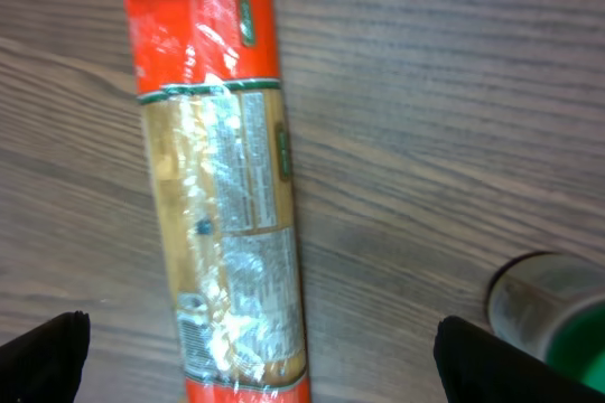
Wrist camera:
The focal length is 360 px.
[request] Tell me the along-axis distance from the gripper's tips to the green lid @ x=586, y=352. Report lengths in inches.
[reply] Around 1.5 in
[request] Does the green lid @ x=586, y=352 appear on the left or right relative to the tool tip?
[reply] Right
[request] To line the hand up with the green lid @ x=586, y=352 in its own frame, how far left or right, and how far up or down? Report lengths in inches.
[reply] 5.2 in right; 1.8 in down
